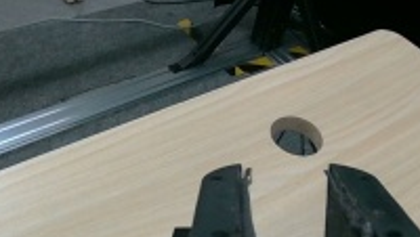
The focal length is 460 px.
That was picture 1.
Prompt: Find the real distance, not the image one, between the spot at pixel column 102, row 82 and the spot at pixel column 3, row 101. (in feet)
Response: 0.9

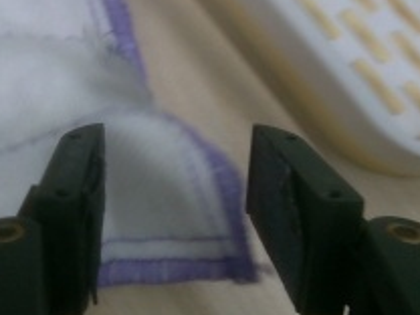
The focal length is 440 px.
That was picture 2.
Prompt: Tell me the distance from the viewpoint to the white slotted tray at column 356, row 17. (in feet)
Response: 0.5

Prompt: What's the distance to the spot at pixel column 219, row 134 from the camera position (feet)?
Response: 0.5

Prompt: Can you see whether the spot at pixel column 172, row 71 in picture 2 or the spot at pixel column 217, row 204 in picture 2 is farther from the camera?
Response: spot at pixel column 172, row 71 in picture 2

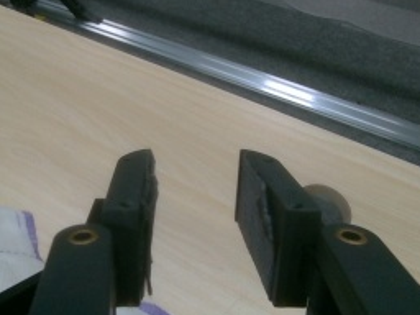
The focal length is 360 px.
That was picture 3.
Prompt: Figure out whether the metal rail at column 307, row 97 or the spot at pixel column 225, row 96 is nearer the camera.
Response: spot at pixel column 225, row 96

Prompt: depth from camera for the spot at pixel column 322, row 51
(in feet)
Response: 4.3

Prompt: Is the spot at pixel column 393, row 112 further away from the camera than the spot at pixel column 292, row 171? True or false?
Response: true

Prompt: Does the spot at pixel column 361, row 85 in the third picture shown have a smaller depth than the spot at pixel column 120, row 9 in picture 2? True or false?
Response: false

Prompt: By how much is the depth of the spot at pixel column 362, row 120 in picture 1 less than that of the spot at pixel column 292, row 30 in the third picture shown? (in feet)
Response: 3.1

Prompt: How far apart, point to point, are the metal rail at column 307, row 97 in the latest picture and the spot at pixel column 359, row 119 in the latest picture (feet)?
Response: 0.5

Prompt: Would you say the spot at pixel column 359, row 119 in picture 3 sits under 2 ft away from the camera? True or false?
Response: false

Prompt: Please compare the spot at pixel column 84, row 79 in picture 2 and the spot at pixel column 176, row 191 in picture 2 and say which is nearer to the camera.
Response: spot at pixel column 176, row 191 in picture 2

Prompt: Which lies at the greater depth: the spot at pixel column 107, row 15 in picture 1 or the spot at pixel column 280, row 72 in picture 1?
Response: spot at pixel column 107, row 15 in picture 1

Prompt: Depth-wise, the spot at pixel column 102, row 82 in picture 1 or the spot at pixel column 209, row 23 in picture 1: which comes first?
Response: spot at pixel column 102, row 82 in picture 1

